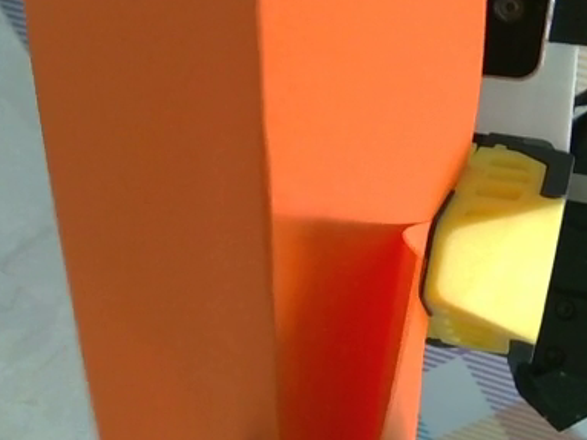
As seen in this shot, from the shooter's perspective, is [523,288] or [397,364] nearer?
[397,364]

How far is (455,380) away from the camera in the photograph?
711mm

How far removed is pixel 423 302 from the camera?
0.387ft

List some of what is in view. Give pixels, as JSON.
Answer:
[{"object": "paper", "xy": [253, 109]}]

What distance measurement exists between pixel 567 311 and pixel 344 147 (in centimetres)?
13.6

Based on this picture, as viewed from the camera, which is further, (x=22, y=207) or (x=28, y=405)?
(x=22, y=207)

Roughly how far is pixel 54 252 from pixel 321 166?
1.871 ft

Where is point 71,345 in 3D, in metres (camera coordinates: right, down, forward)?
(-0.200, 0.115, 0.561)

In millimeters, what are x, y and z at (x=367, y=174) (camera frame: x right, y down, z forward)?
(12, -7, 97)

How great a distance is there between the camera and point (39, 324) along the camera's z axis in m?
0.544

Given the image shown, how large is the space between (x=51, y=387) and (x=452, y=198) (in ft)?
1.583

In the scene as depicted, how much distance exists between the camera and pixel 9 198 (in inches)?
23.37

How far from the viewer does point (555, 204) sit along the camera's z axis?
0.128 m

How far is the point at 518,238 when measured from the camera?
0.404 feet

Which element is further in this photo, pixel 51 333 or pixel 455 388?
pixel 455 388

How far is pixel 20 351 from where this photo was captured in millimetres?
512

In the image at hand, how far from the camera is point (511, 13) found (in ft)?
0.587

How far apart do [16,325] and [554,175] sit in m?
0.491
